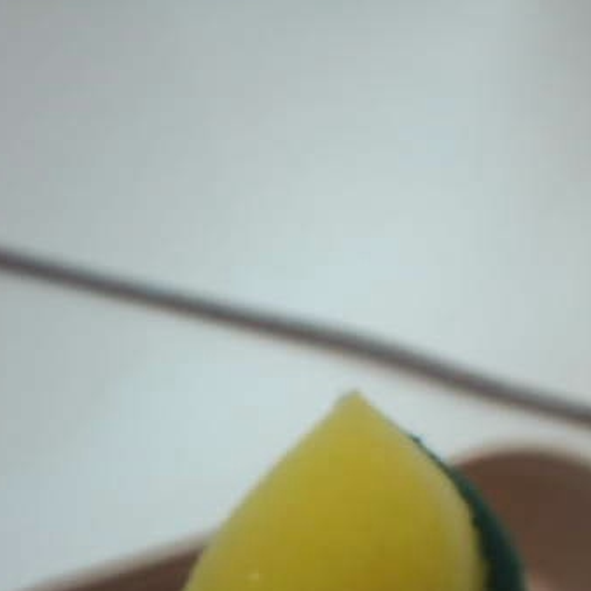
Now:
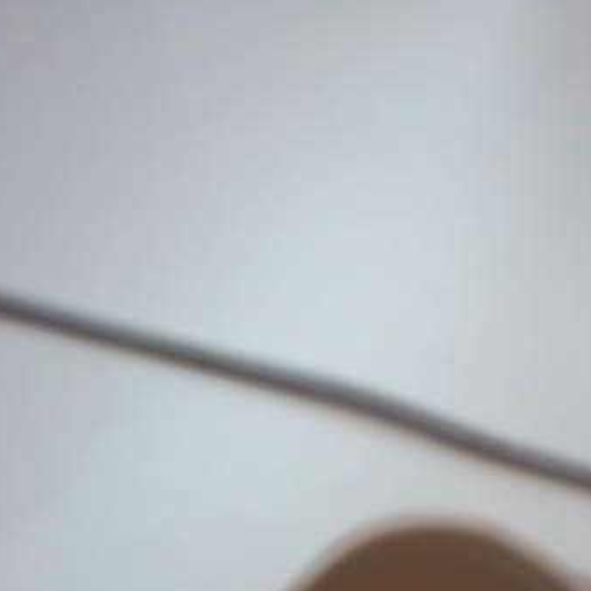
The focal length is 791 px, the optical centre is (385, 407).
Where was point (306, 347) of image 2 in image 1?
[312, 297]
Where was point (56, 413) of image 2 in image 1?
[79, 361]
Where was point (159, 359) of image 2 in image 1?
[174, 310]
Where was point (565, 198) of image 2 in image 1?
[558, 156]
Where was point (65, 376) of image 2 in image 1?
[86, 327]
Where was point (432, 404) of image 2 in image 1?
[432, 348]
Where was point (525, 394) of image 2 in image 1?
[521, 338]
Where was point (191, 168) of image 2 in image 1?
[200, 135]
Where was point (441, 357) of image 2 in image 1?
[440, 305]
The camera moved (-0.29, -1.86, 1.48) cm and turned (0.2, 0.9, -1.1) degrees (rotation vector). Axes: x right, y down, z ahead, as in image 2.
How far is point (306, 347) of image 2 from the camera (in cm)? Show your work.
Same point in image 1: (312, 297)
Lens distortion: small
Corrected for the turn = (312, 297) rotated by (-0.2, -0.9, 1.1) degrees = (302, 298)
Shift in y = 298 − 347 = -49 px
Pixels from centre = 298 − 407 = -109 px
Depth = (focal length × move down − pixels from centre × move ahead) ÷ shift = (791 × (-1.86) − (-109) × 1.48) ÷ (-49) = (-1471.26 − (-161.32)) ÷ (-49) = -1309.94 ÷ (-49) = 26.7 cm
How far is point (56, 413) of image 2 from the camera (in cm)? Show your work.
Same point in image 1: (79, 361)
Lens distortion: small
Corrected for the turn = (79, 361) rotated by (-0.2, -0.9, 1.1) degrees = (66, 357)
Shift in y = 357 − 413 = -56 px
Pixels from centre = 357 − 407 = -50 px
Depth = (focal length × move down − pixels from centre × move ahead) ÷ shift = (791 × (-1.86) − (-50) × 1.48) ÷ (-56) = (-1471.26 − (-74)) ÷ (-56) = -1397.26 ÷ (-56) = 25.0 cm
